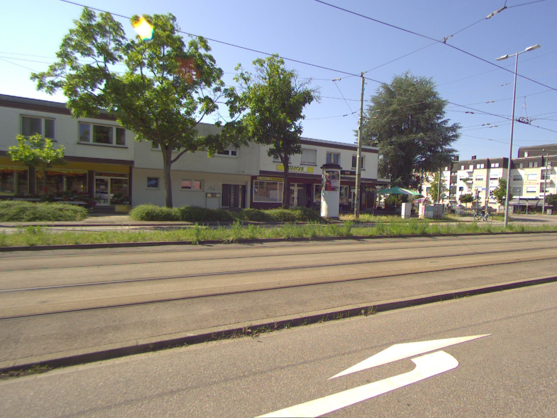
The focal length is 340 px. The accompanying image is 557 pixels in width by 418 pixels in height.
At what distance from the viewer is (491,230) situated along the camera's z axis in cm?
1793

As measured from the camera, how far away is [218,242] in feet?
34.9

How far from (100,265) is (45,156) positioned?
17575 millimetres

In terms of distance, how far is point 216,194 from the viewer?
101 feet

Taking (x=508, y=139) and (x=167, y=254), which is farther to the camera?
(x=508, y=139)

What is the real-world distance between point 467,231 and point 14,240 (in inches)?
714

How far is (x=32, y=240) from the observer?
9.07 m

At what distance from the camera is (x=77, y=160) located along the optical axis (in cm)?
2605

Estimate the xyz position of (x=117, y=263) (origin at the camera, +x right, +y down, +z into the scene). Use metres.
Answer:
(-3.38, 1.11, 7.39)

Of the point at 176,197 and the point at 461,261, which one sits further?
the point at 176,197

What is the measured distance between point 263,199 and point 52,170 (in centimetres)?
1674

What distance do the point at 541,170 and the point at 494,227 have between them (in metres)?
74.0

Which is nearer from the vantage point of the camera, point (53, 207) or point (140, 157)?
point (53, 207)

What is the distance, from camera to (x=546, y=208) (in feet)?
222

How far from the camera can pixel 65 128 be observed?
23.9m

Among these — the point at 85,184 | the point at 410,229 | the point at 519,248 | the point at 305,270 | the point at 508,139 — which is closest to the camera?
the point at 305,270

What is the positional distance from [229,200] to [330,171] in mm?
10623

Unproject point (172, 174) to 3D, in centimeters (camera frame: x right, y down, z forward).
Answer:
(-877, -278, 2902)

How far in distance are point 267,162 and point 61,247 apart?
22939mm

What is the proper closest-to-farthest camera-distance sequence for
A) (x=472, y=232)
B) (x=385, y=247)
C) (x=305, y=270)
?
(x=305, y=270)
(x=385, y=247)
(x=472, y=232)

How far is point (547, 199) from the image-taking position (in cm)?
6864

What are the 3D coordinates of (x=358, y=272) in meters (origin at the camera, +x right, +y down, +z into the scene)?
(1.72, 1.31, 7.27)

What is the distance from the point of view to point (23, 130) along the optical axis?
2327cm
